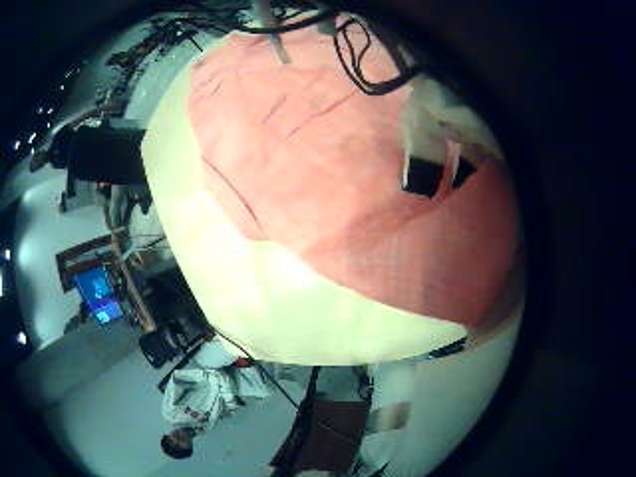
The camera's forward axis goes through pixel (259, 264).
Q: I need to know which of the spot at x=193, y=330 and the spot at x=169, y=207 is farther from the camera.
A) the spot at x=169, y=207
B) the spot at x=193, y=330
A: B
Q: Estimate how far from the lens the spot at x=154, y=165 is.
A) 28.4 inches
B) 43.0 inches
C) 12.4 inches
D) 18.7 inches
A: C
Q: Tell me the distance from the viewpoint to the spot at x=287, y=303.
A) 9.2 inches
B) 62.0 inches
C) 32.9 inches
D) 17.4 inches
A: A
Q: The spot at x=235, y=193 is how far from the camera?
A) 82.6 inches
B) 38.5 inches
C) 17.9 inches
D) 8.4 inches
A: D
